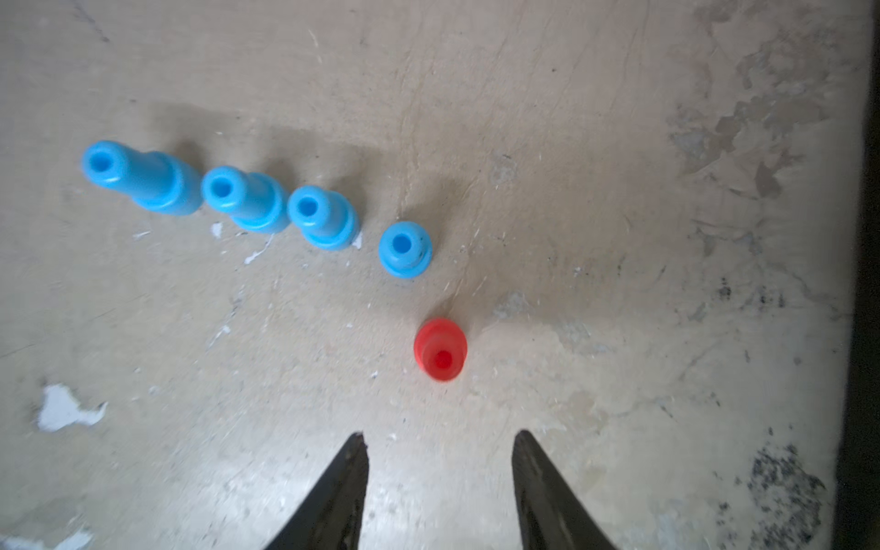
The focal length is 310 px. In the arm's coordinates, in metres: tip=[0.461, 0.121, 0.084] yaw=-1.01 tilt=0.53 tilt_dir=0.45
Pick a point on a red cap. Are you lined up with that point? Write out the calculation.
Red cap: pixel (441, 342)
Where the gripper would land: (431, 386)
Offset right in the image ≈ 0.003 m
Offset up in the image ≈ 0.027 m
Image right, in the arm's axes = (cos(yaw), sin(yaw)) = (cos(-1.01), sin(-1.01)) = (0.532, -0.847)
Image up, in the arm's axes = (-sin(yaw), cos(yaw)) = (0.847, 0.532)
Move = offset right · image right + offset up · image up = 0.003 · (0.532, -0.847) + 0.027 · (0.847, 0.532) = (0.024, 0.012) m
Goal = tip + move = (0.461, 0.121) + (0.024, 0.012) = (0.485, 0.133) m
Length of the move = √(0.024² + 0.012²) = 0.027 m
Lined up (within 0.02 m)? 0.027 ≥ 0.02, so no
